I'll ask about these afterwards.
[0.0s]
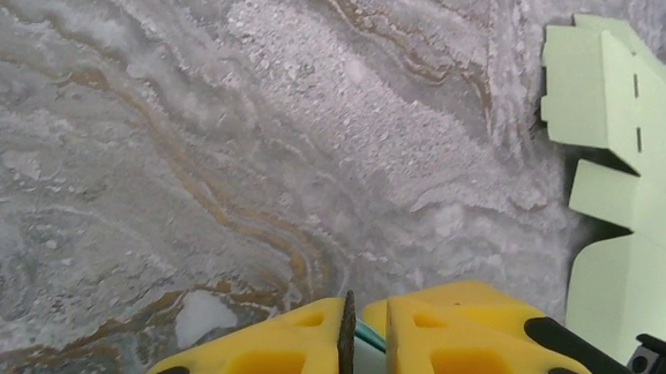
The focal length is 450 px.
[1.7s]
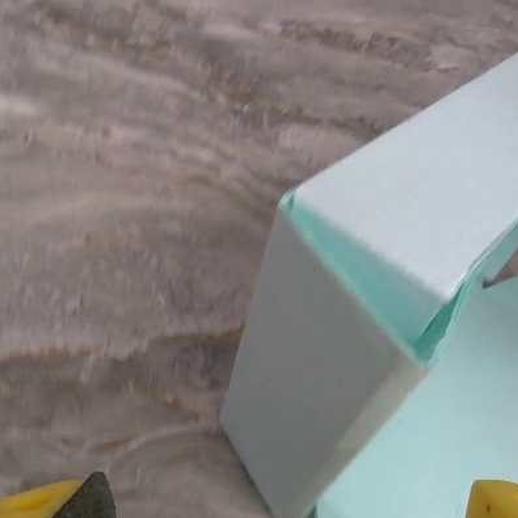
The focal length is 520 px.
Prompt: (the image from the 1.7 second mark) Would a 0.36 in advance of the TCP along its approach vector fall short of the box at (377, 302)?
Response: yes

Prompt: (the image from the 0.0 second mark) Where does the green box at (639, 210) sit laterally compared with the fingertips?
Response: right: 7.4 in

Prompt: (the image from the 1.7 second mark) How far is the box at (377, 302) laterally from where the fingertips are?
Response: right: 0.7 in

